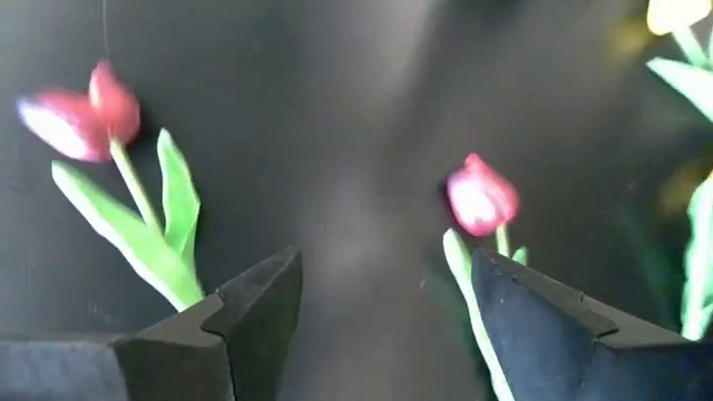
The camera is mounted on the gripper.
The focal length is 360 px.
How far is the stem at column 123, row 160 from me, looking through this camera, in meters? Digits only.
0.203
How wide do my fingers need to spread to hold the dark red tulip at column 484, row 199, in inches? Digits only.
1.8
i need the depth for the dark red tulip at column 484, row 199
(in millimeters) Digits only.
218
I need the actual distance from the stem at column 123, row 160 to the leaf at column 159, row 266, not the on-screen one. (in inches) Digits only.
2.6
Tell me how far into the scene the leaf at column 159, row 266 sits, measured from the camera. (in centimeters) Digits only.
18.5
